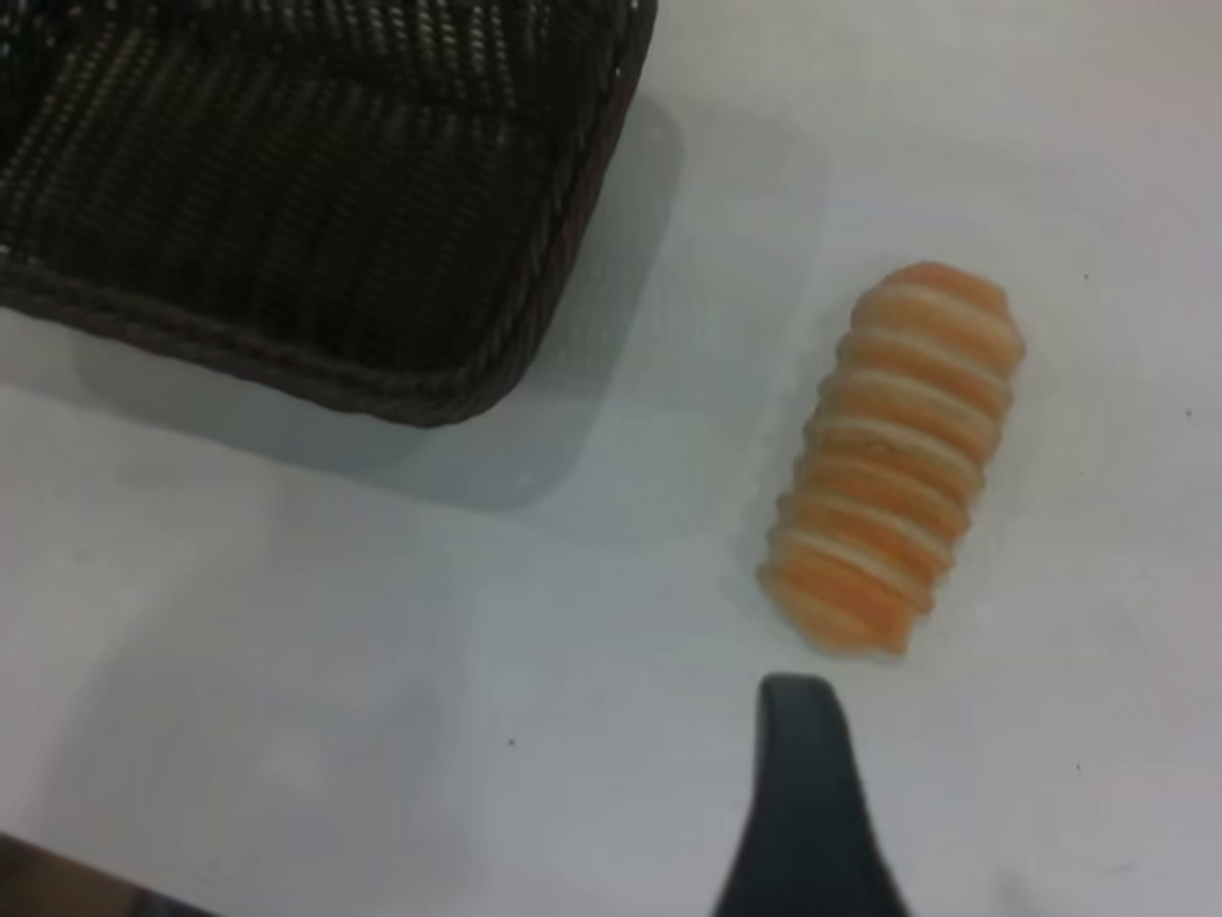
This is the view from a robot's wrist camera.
- the bread @ <894, 453> grasp width: 6.3 cm
- the bread @ <894, 453> length: 14.8 cm
